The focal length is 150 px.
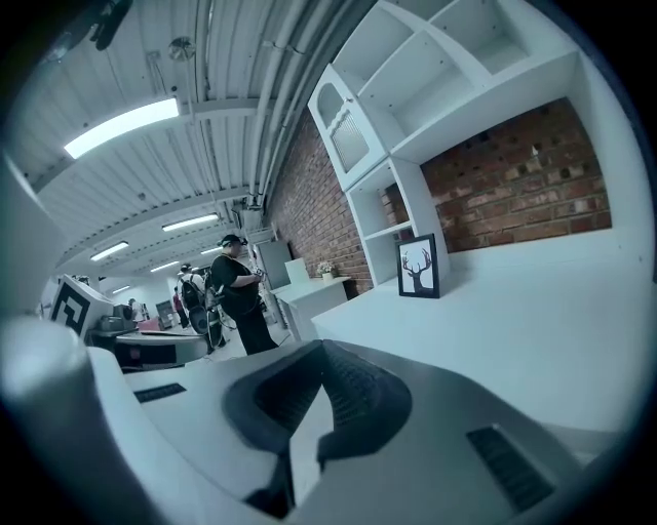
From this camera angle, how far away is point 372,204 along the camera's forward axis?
0.758 meters

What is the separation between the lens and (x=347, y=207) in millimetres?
1196

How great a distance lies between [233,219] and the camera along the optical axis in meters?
3.740

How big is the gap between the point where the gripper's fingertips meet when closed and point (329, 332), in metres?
0.408

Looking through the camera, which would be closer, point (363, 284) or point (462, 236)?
point (462, 236)

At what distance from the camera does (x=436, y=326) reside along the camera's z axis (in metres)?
0.296

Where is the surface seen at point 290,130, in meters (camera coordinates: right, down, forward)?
(-0.410, -1.606, 1.481)

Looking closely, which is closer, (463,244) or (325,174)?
(463,244)

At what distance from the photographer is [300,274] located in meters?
1.952

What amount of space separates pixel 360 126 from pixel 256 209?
331.1 cm

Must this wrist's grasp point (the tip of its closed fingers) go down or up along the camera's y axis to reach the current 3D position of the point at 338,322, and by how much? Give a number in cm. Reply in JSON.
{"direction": "down", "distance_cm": 14.0}

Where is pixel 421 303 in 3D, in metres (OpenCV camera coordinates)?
(0.303, 0.118, 0.431)

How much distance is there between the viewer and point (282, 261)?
2.601 metres

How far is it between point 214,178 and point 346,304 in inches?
119.57

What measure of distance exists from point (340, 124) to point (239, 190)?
2962mm

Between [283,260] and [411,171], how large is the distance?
2.362m

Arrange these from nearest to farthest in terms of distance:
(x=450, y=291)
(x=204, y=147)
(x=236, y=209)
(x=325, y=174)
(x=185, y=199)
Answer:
(x=450, y=291) → (x=325, y=174) → (x=204, y=147) → (x=185, y=199) → (x=236, y=209)

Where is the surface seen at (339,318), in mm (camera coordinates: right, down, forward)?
(53, 189, 533)

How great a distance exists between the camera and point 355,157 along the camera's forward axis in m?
0.595

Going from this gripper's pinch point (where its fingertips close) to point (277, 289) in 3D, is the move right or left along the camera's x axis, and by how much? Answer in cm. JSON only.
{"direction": "left", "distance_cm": 57.4}

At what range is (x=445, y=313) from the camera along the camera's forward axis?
32.9 cm

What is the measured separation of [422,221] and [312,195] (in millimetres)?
1328

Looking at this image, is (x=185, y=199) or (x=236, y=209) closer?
(x=185, y=199)

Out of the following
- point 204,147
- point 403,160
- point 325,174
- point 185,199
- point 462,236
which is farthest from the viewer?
point 185,199

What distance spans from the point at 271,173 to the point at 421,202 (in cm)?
254.8

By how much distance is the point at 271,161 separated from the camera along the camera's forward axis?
186.5cm

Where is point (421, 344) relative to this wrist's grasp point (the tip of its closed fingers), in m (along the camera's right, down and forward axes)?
(0.205, 0.108, 0.160)
